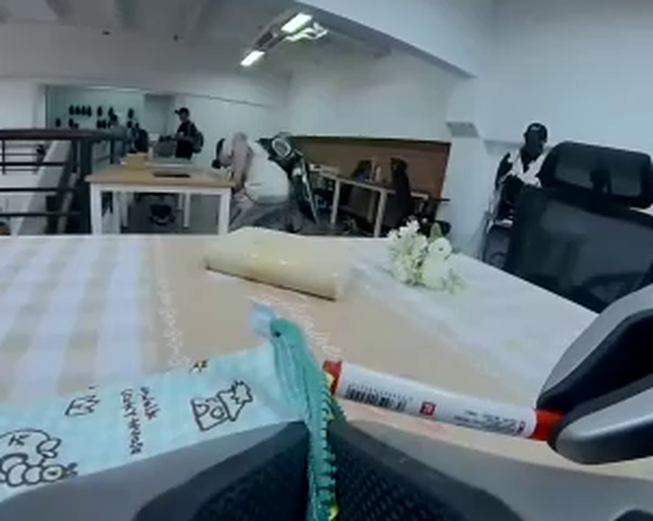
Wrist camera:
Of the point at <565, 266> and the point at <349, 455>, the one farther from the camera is the point at <565, 266>.
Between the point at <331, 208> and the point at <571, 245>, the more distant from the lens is the point at <331, 208>.
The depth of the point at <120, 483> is 5.8 centimetres.
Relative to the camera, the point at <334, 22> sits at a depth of 252.8 centimetres.
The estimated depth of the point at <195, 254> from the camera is 56.6 centimetres.
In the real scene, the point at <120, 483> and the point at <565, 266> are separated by 119.3 centimetres, point to point.
